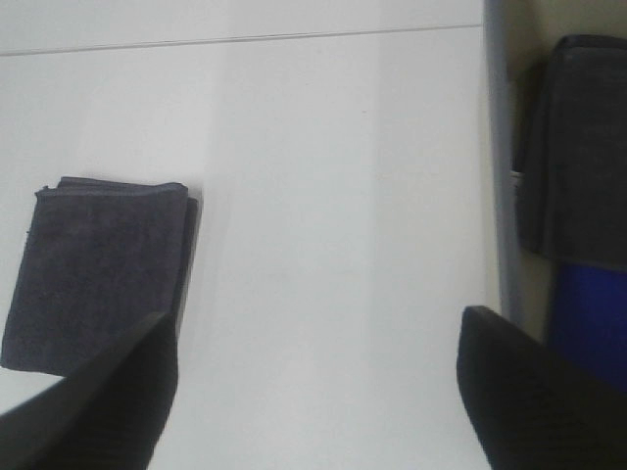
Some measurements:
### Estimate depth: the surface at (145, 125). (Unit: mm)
497mm

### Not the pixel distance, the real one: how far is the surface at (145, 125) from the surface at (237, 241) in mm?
164mm

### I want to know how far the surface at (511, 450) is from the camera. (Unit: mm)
95mm

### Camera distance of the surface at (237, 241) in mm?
436mm

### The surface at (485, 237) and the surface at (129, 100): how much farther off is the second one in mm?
117mm

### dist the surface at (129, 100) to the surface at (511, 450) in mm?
503mm

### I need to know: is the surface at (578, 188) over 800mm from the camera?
no

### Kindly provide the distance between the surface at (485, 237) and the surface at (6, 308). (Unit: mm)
436mm

